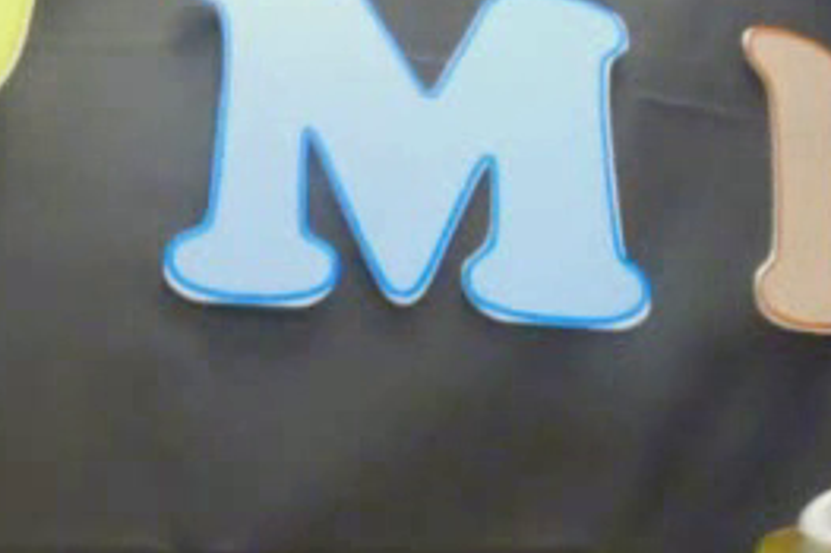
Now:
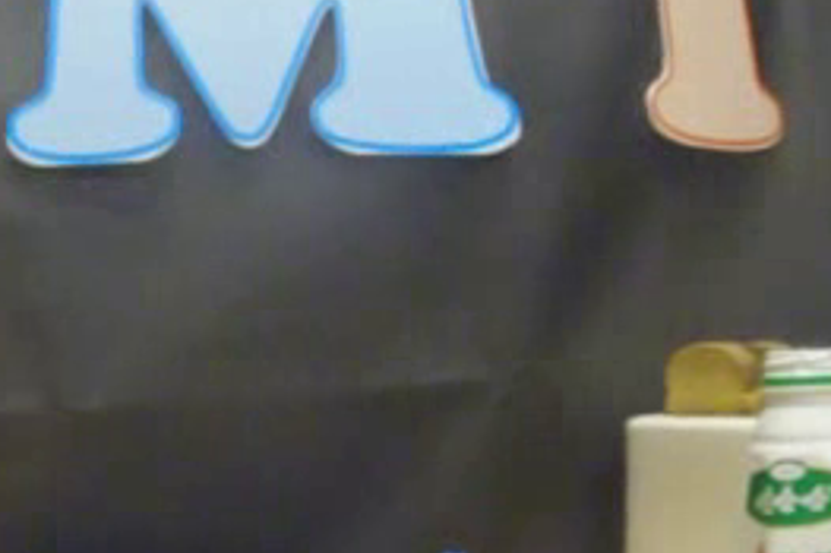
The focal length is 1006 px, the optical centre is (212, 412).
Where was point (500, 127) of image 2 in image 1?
[632, 305]
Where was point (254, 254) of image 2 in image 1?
[391, 410]
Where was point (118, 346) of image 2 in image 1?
[252, 486]
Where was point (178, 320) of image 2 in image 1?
[313, 466]
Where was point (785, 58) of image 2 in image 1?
out of view
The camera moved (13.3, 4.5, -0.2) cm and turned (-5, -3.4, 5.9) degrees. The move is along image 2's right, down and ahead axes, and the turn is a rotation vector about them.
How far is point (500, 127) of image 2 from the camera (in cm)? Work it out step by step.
Same point in image 1: (632, 305)
Lens distortion: too large to triangulate
Depth by eye ≈ 69.2 cm
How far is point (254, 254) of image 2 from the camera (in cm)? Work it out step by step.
Same point in image 1: (391, 410)
Lens distortion: too large to triangulate
Depth by eye ≈ 68.5 cm
